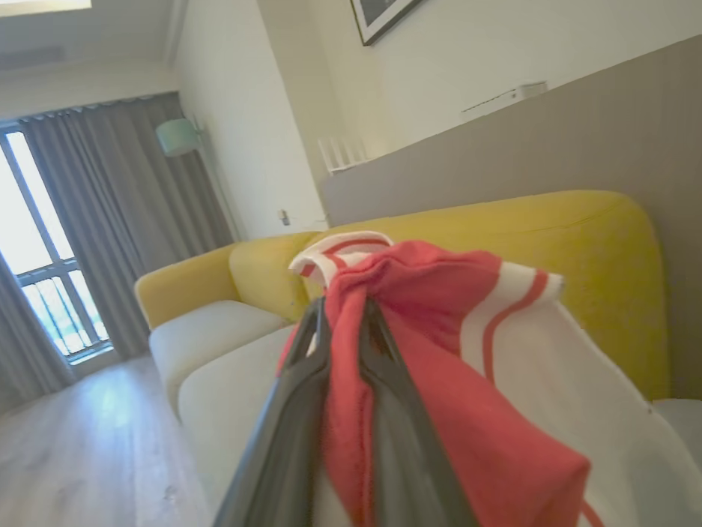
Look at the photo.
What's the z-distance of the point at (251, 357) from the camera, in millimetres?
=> Looks like 1236 mm.
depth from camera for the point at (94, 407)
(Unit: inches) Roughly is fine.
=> It's 86 in away.
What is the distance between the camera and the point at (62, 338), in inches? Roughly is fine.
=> It's 111 in away.
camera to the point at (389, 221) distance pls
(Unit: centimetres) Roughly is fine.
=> It's roughly 114 cm from the lens.
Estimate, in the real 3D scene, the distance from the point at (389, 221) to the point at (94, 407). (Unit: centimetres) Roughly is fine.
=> About 226 cm apart.
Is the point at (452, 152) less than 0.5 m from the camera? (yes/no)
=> no
